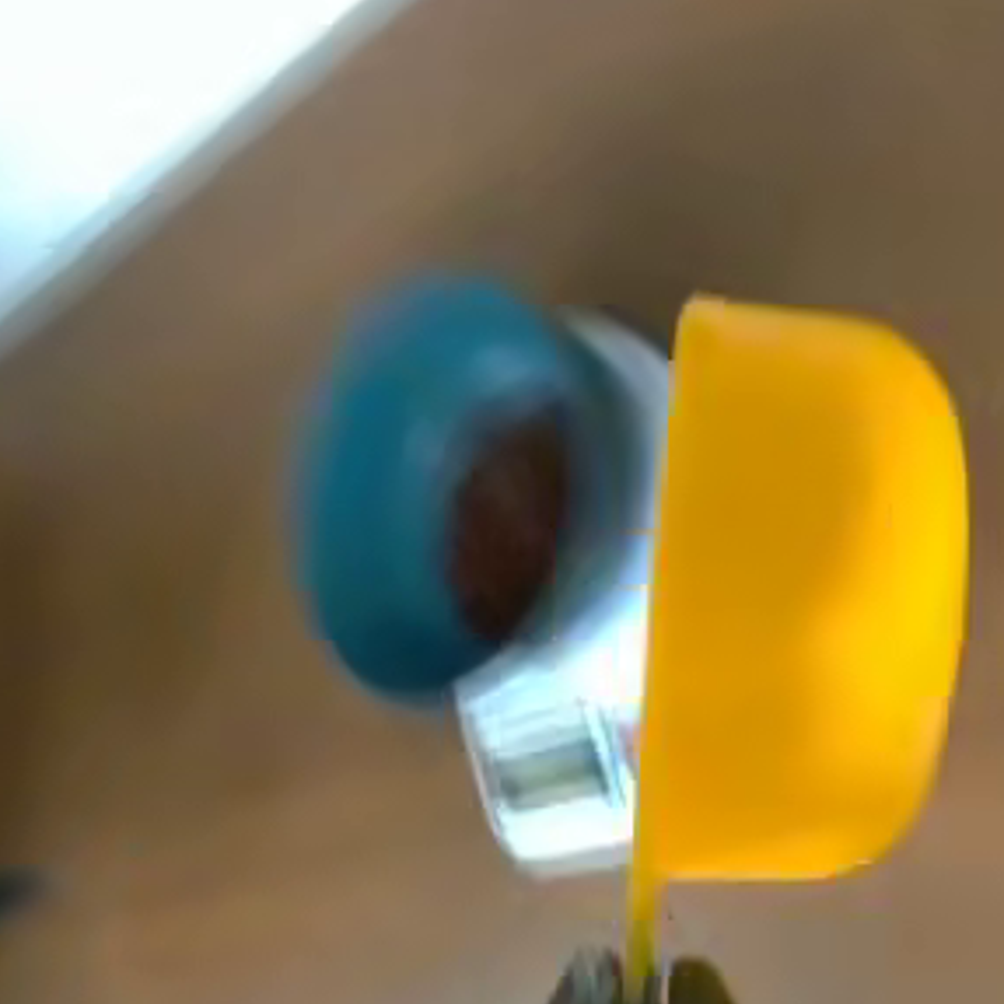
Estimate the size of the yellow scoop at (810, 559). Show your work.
Real span ≈ 5.3 cm
Edge pixels: (785, 880), (830, 316)
Span in pixels = √((830 - 785)² + (880 - 316)²) = 566 px
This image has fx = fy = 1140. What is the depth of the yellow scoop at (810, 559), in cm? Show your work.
Depth = focal length × real span / span in pixels = 1140 × 5.3 / 566 = 10.7 cm
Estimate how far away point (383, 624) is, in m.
0.488
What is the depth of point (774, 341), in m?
0.106
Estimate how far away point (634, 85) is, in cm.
52.3
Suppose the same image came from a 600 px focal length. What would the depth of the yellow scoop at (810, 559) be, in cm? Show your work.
Depth = focal length × real span / span in pixels = 600 × 5.3 / 566 = 5.6 cm
